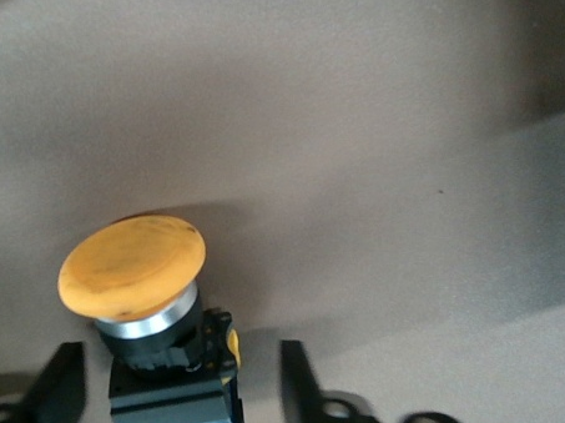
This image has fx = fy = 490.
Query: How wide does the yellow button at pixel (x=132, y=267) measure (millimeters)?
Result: 39 mm.
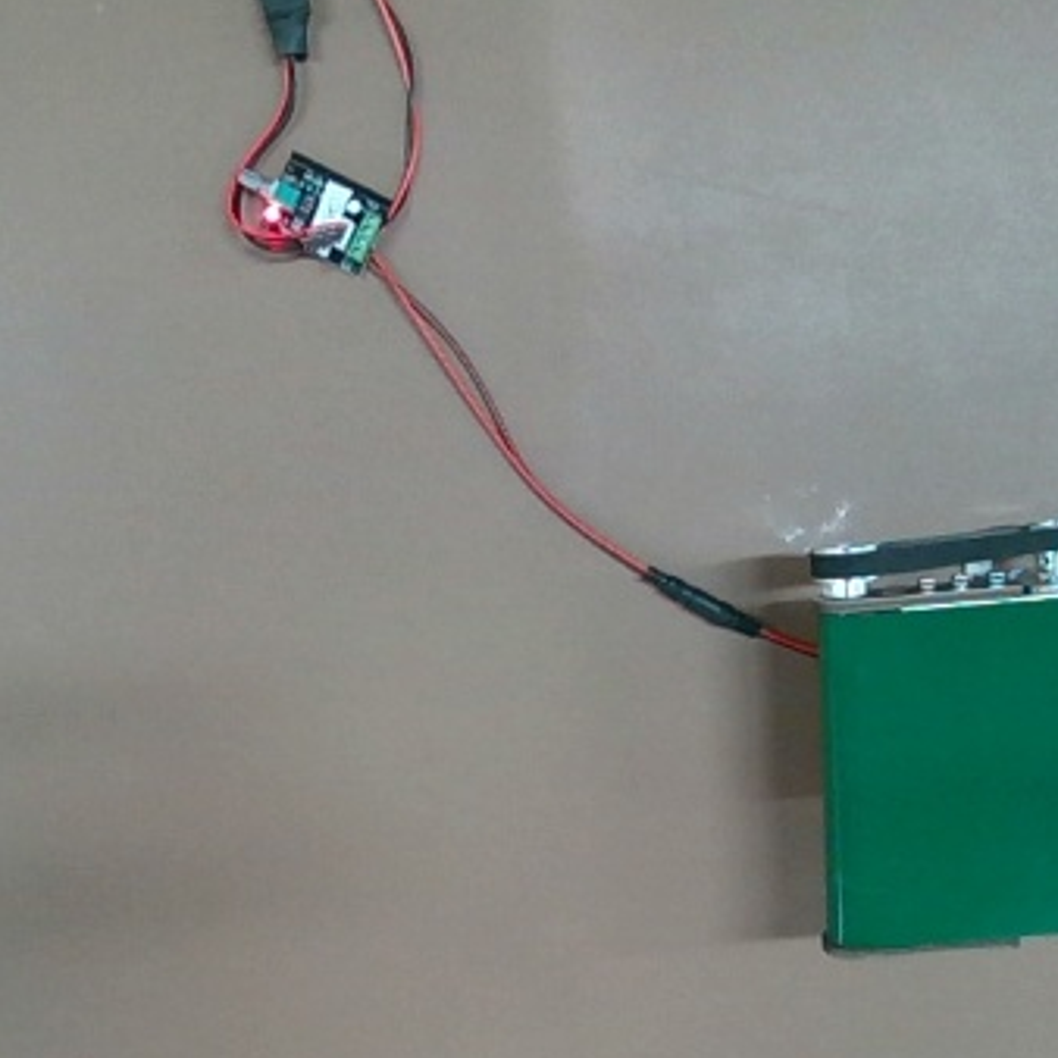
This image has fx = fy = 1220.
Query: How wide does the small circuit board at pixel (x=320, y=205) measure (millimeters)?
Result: 35 mm.
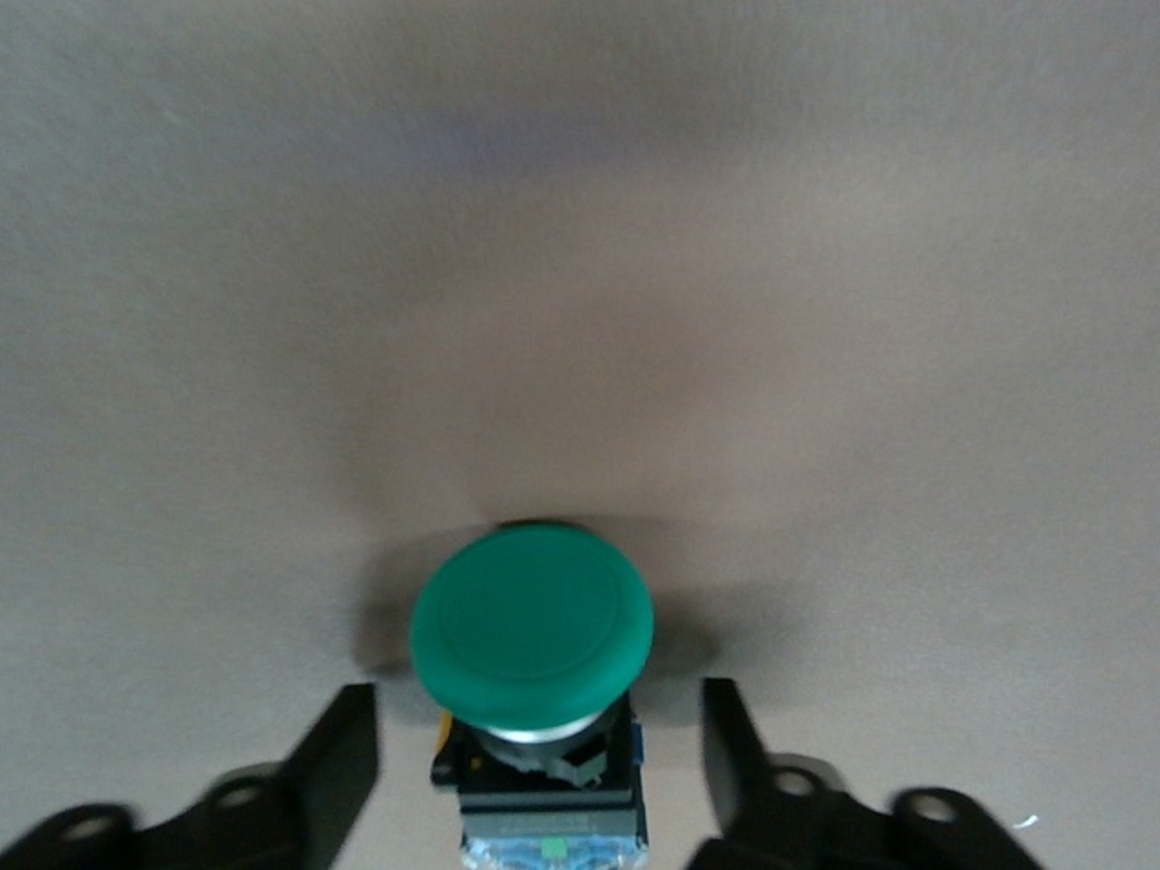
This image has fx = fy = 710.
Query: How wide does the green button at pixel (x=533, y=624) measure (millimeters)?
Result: 38 mm.
